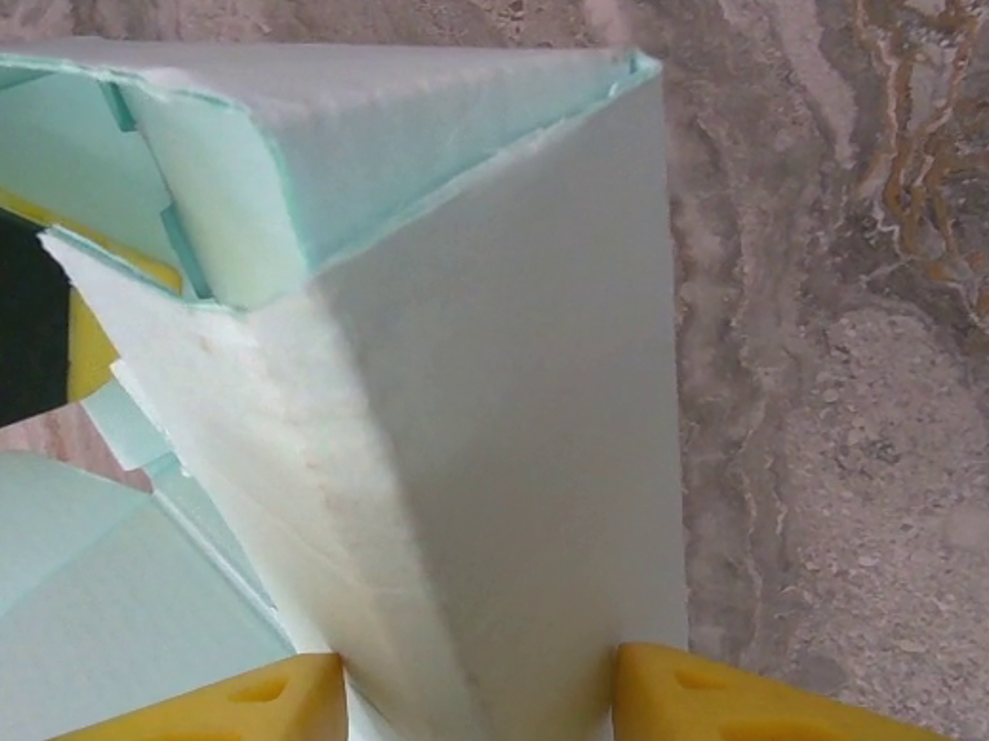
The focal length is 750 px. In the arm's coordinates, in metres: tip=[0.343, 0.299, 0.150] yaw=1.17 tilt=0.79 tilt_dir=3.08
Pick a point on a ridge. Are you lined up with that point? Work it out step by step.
Ridge: at (479, 679)
Going straight down, the gripper lands at: (479, 684)
Error right in the image ≈ 0.006 m
Error up in the image ≈ 0.002 m
Image right, in the arm's axes = (cos(yaw), sin(yaw)) = (cos(1.17), sin(1.17)) = (0.390, 0.921)
Image up, in the arm's axes = (-sin(yaw), cos(yaw)) = (-0.921, 0.390)
Move = error right * image right + error up * image up = 0.006 * (0.390, 0.921) + 0.002 * (-0.921, 0.390) = (0.000, 0.006) m
New position = tip + move = (0.343, 0.299) + (0.000, 0.006) = (0.343, 0.305) m
Distance to move = sqrt(0.000^2 + 0.006^2) = 0.006 m
Lined up (within 0.02 m)? 0.006 < 0.02, so yes
